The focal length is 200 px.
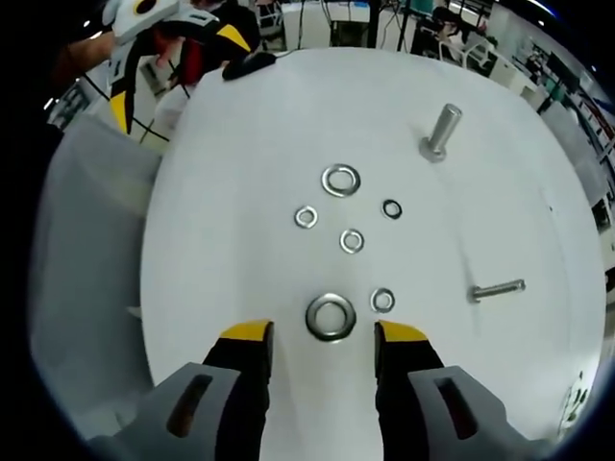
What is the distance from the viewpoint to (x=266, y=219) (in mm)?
165

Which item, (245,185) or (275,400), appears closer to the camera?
(275,400)

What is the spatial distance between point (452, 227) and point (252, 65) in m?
0.402

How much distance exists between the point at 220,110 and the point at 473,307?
37.7 cm

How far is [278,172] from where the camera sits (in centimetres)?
18.1

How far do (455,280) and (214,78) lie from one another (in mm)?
505

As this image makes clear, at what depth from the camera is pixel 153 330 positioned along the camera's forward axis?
0.131 m

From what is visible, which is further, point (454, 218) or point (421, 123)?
point (421, 123)

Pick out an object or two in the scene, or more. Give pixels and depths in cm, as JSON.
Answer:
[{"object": "large washer", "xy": [332, 318], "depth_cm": 13.5}]

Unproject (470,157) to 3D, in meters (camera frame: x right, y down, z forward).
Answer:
(0.195, -0.098, 0.186)

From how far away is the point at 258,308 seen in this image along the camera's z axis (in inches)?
5.48

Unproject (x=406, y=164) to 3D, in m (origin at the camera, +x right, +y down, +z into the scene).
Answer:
(0.093, -0.070, 0.180)

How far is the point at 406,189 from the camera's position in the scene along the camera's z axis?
17.0cm

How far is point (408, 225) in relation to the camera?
15.7cm

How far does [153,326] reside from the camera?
0.436ft

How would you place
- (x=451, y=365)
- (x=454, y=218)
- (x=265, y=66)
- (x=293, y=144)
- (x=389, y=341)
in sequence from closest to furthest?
(x=389, y=341) < (x=451, y=365) < (x=454, y=218) < (x=293, y=144) < (x=265, y=66)

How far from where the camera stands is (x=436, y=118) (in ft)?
0.694

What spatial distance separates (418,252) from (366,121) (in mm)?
157
